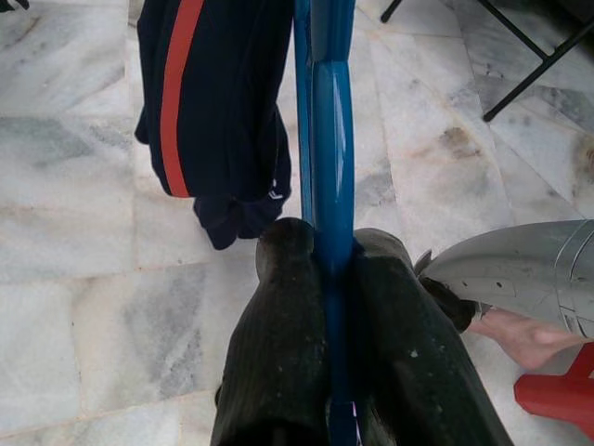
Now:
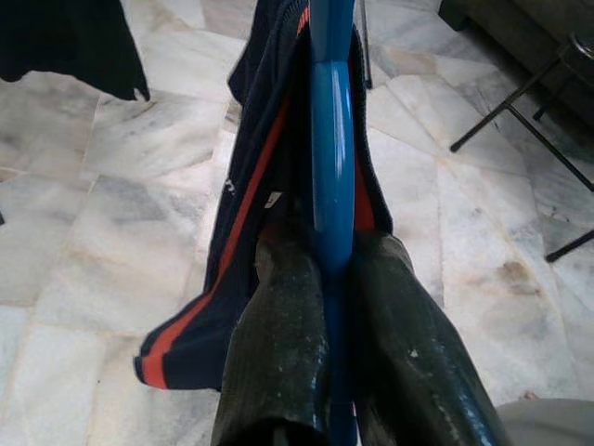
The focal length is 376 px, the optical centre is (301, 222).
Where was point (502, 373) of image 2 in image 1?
[451, 232]
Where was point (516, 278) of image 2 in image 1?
[457, 143]
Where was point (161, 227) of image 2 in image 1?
[91, 161]
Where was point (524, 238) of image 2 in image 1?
[462, 102]
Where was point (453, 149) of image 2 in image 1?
[383, 19]
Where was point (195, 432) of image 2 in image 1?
[180, 345]
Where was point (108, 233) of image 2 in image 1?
[33, 180]
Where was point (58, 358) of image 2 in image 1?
[23, 312]
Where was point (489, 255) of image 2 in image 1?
[430, 126]
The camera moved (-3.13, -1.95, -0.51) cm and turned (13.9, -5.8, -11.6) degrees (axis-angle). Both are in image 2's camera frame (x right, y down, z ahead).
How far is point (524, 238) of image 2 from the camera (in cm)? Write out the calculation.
In image 1: (462, 102)
Lens distortion: small
Without the rotation = (462, 102) rotated by (-13.9, 5.8, 11.6) degrees = (515, 231)
Parallax in x = 515 - 524 = -9 px, too small to triangulate
Depth ≈ 106.3 cm
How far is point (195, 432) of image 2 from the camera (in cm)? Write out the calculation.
In image 1: (180, 345)
Lens distortion: small
Without the rotation = (180, 345) rotated by (-13.9, 5.8, 11.6) degrees = (177, 424)
Parallax in x = 177 - 195 = -18 px
Pixels from centre = 177 - 301 = -124 px
Depth = (focal length × move right - pixels from centre × move ahead) / parallax = (376 × (-3.13) - (-124) × (-0.51)) / (-18) = (-1176.88 - 63.24) / (-18) = -1240.12 / (-18) = 68.9 cm
